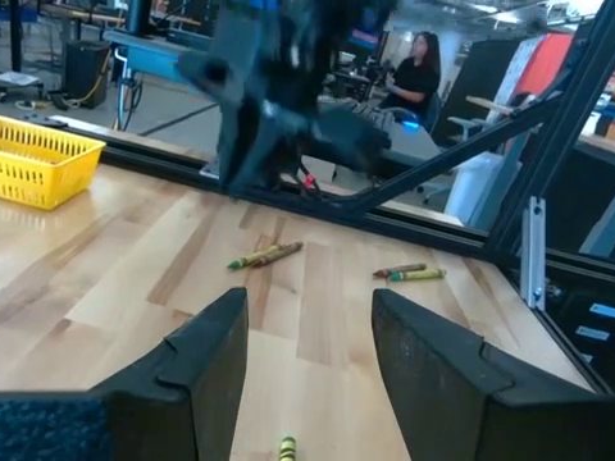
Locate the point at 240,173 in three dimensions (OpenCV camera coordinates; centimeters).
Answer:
(-5.5, -4.6, 33.4)

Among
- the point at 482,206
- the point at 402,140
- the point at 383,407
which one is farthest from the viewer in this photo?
the point at 482,206

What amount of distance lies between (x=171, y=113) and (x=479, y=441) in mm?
4252

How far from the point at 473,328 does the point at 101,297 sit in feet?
1.164

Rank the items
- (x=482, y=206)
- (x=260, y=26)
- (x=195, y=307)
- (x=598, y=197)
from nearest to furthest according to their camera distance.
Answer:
(x=260, y=26) → (x=195, y=307) → (x=598, y=197) → (x=482, y=206)

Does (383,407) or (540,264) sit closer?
(383,407)

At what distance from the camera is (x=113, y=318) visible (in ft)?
0.993

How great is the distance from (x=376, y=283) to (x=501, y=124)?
269 millimetres

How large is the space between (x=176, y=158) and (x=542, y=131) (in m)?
0.502

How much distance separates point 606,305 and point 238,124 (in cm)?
59.2

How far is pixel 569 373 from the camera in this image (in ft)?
1.332

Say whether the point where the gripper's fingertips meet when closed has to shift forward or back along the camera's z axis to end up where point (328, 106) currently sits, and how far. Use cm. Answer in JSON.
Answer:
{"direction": "forward", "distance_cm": 19.0}

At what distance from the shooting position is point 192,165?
23.95 inches

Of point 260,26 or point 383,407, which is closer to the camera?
point 260,26

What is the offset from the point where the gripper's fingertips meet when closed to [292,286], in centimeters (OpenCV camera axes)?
(-1.7, 3.6, 30.5)

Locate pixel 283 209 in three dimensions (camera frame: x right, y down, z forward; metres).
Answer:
(-0.035, -0.030, 0.588)

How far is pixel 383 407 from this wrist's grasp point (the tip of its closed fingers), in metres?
0.223

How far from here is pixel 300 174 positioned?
2.000ft

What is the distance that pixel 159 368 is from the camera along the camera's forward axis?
63 mm

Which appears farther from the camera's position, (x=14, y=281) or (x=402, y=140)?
(x=402, y=140)

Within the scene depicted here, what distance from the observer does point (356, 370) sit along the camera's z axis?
328 millimetres

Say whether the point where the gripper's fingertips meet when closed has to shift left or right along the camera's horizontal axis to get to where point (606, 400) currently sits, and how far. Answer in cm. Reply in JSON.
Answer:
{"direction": "right", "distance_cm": 2.8}

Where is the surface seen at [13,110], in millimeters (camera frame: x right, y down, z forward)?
(-2378, -971, 3151)

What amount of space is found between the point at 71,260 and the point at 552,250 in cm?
66.5

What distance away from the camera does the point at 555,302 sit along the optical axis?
62.3 centimetres

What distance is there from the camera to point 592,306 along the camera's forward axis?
618 mm

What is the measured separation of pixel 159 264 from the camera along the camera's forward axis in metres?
0.384
